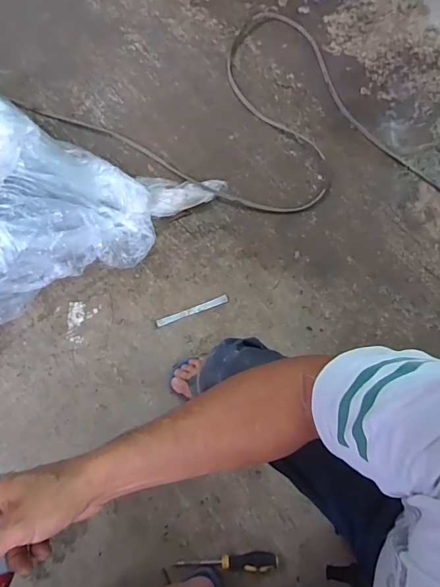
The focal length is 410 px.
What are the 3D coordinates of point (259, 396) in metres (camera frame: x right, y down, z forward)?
(0.037, 0.096, 0.381)

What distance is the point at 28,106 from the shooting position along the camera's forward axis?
1144 millimetres

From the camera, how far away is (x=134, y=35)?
1.25 meters

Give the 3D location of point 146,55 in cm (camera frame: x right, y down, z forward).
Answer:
(-22.1, -71.5, 122.9)

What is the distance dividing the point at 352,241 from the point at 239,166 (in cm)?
36.7

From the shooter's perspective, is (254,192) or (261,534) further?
(254,192)

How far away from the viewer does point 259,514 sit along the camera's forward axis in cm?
87.4

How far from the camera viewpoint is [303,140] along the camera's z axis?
3.783 ft

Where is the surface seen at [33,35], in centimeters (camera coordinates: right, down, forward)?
(-56.2, -77.7, 123.3)

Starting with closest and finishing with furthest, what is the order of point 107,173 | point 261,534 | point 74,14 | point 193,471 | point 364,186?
1. point 193,471
2. point 261,534
3. point 107,173
4. point 364,186
5. point 74,14

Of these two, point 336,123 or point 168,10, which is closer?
point 336,123

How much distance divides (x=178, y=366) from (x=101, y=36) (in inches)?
40.73

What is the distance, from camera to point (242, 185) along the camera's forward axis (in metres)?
1.10

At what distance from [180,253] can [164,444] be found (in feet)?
2.32

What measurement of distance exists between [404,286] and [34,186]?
35.87 inches

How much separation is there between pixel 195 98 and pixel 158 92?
112 mm

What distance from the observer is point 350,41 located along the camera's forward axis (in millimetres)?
1286

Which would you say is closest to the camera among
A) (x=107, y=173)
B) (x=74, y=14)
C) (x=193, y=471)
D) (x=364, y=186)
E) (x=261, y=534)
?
(x=193, y=471)

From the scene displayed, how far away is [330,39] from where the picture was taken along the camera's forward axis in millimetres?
1288

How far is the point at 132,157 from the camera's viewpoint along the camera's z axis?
1114 millimetres

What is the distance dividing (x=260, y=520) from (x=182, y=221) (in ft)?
2.38

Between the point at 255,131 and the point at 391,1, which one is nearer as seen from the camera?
the point at 255,131

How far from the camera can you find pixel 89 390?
93.9cm
